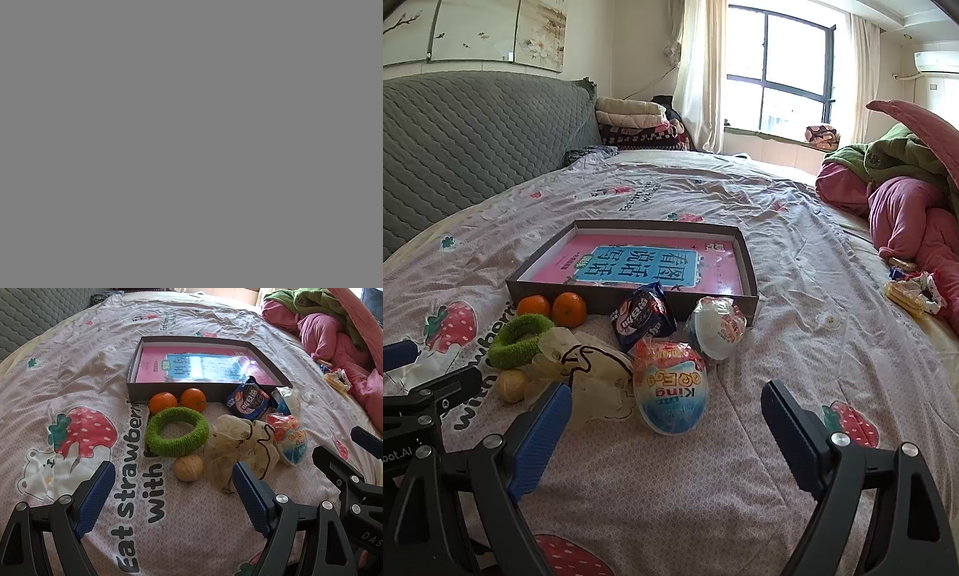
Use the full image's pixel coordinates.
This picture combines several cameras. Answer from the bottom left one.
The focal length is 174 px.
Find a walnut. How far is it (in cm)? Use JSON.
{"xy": [188, 467], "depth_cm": 17.6}
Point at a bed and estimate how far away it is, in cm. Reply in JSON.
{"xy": [66, 342], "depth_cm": 43.7}
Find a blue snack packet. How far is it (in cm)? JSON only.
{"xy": [249, 400], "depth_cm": 23.8}
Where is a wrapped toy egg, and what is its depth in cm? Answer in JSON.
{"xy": [291, 446], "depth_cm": 17.7}
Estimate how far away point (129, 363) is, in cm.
35.3
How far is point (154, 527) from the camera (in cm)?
14.6
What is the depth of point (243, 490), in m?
0.092
